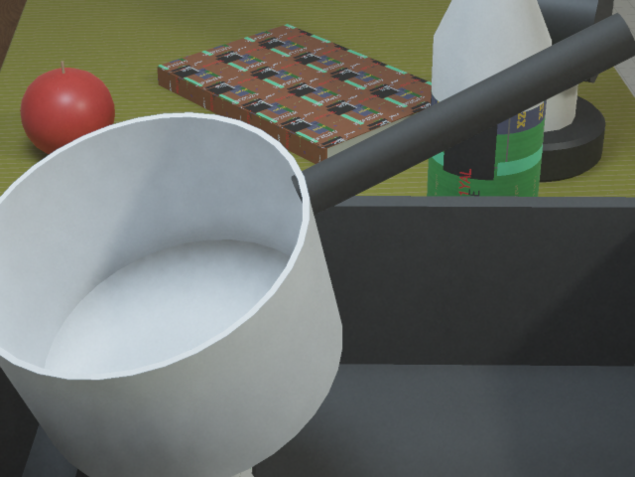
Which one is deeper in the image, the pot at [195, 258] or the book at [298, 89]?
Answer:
The book
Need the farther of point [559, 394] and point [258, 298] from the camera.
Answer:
Point [559, 394]
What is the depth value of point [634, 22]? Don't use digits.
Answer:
Three thousand seven hundred sixty-nine millimetres
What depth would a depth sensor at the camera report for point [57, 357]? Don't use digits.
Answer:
Six hundred ninety-two millimetres
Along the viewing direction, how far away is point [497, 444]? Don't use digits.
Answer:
Seven hundred sixty-seven millimetres
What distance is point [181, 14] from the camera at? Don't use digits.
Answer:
One thousand four hundred six millimetres
